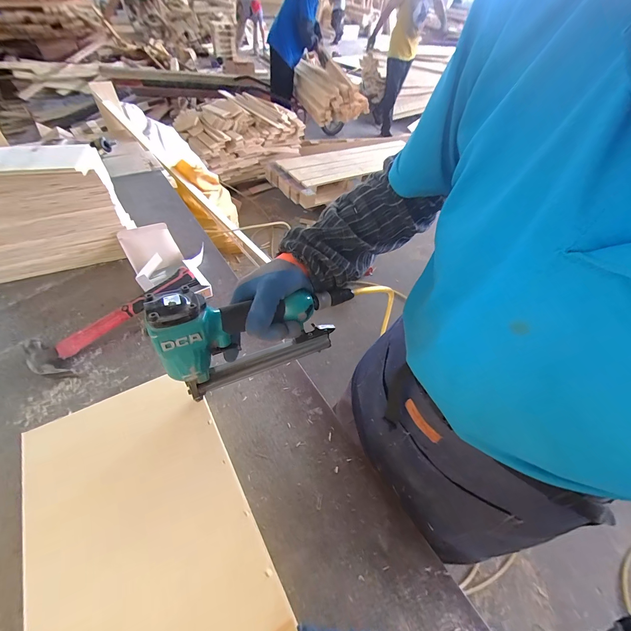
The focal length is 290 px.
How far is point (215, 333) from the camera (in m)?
0.350
